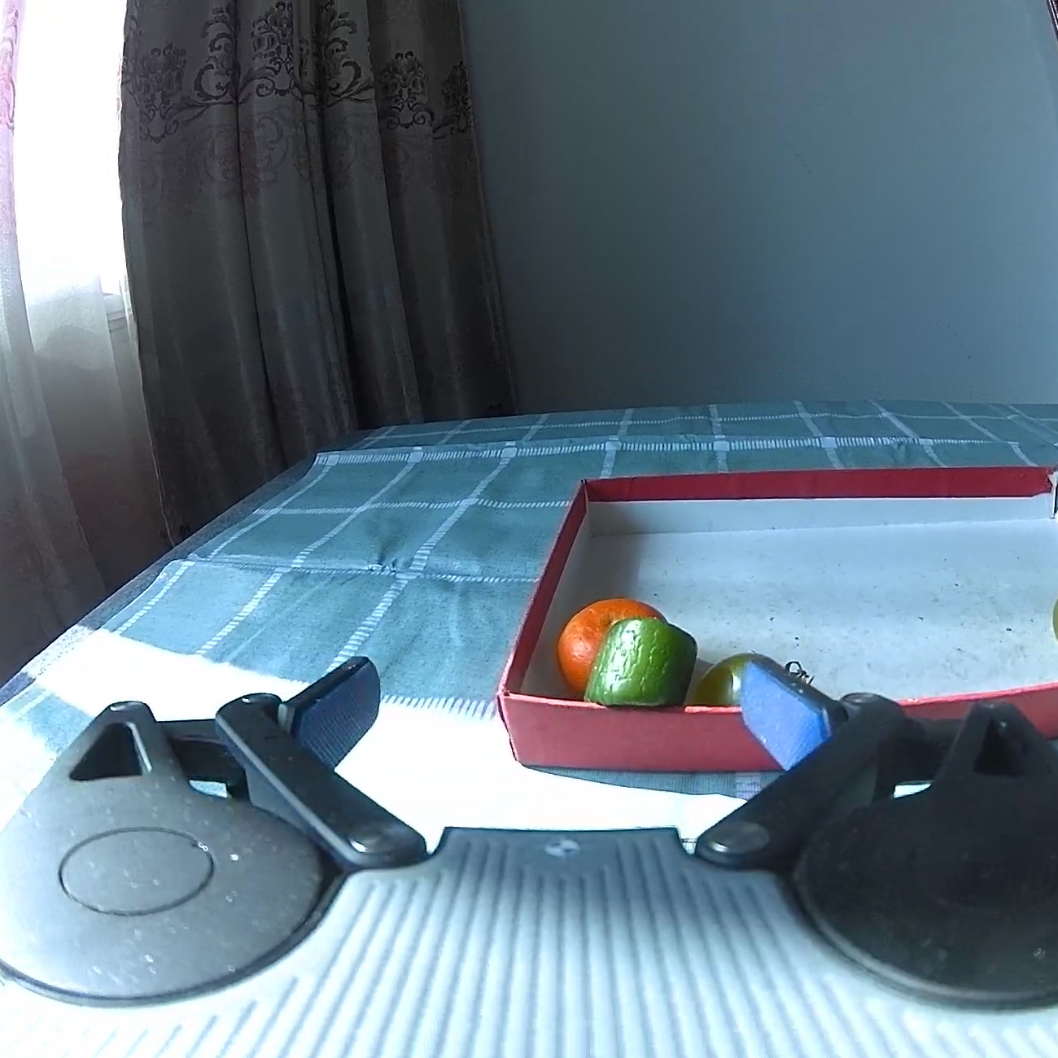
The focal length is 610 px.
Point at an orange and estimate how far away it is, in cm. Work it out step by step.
Location: (579, 626)
Edges: (560, 670), (637, 600)
Apparent span = sqrt((637 - 560)^2 + (670 - 600)^2) = 104 px
Real span ≈ 3.9 cm
Depth = focal length * real span / apparent span = 610 * 3.9 / 104 = 22.9 cm
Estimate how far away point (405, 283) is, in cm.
109.9
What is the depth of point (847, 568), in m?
0.288
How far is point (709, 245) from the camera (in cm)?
108.1
